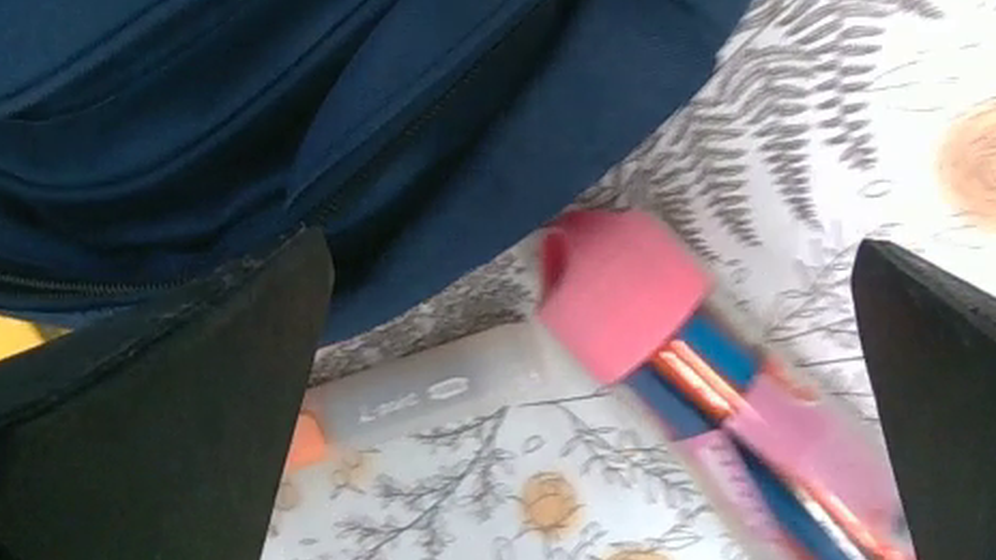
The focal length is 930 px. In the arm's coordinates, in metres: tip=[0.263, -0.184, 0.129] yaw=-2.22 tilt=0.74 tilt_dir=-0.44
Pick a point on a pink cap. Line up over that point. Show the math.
Pink cap: pixel (625, 290)
Where the gripper would land: (664, 146)
Gap right in the picture ≈ -0.006 m
Gap up in the picture ≈ -0.032 m
Picture right, in the arm's axes = (cos(yaw), sin(yaw)) = (cos(-2.22), sin(-2.22)) = (-0.605, -0.797)
Picture up, in the arm's axes = (-sin(yaw), cos(yaw)) = (0.797, -0.605)
Move = gap right × picture right + gap up × picture up = -0.006 × (-0.605, -0.797) + (-0.032) × (0.797, -0.605) = (-0.022, 0.024) m
Target = tip + move = (0.263, -0.184) + (-0.022, 0.024) = (0.241, -0.160) m
Distance to move = √((-0.022)² + 0.024²) = 0.033 m
Lined up before the move (within 0.02 m)? 0.033 ≥ 0.02, so no
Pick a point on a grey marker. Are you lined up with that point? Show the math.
Grey marker: pixel (432, 376)
Where the gripper would land: (664, 146)
Gap right in the picture ≈ -0.069 m
Gap up in the picture ≈ -0.071 m
Picture right, in the arm's axes = (cos(yaw), sin(yaw)) = (cos(-2.22), sin(-2.22)) = (-0.605, -0.797)
Picture up, in the arm's axes = (-sin(yaw), cos(yaw)) = (0.797, -0.605)
Move = gap right × picture right + gap up × picture up = -0.069 × (-0.605, -0.797) + (-0.071) × (0.797, -0.605) = (-0.015, 0.098) m
Target = tip + move = (0.263, -0.184) + (-0.015, 0.098) = (0.248, -0.086) m
Distance to move = √((-0.015)² + 0.098²) = 0.099 m
Lined up (within 0.02 m)? 0.099 ≥ 0.02, so no
